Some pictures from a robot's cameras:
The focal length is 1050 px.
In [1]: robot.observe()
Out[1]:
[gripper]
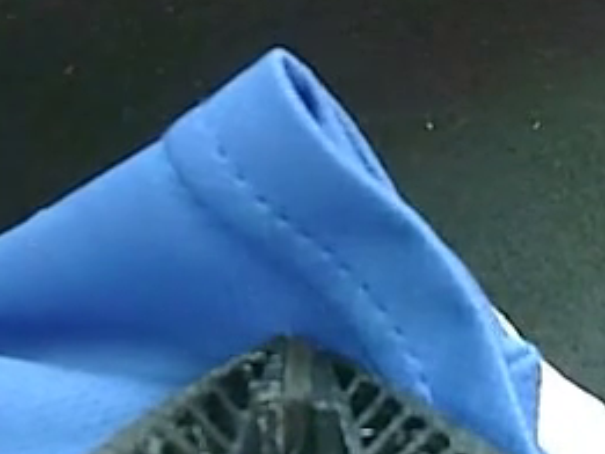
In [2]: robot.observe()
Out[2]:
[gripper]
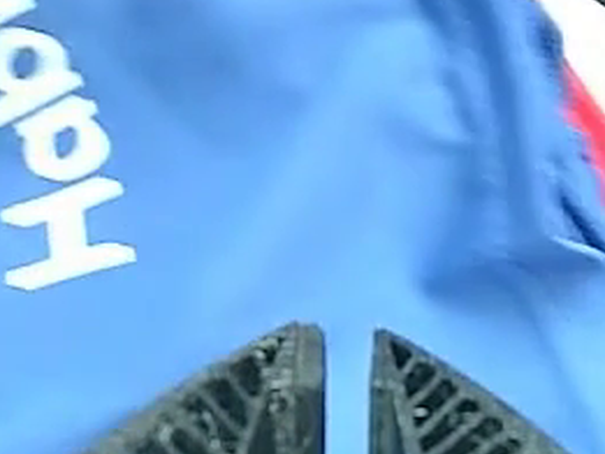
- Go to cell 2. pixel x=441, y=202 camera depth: 18.0cm
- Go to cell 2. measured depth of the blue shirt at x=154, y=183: 19.3cm
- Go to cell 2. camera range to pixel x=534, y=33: 17.8cm
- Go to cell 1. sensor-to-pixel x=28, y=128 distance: 23.0cm
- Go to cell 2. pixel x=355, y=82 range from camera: 18.7cm
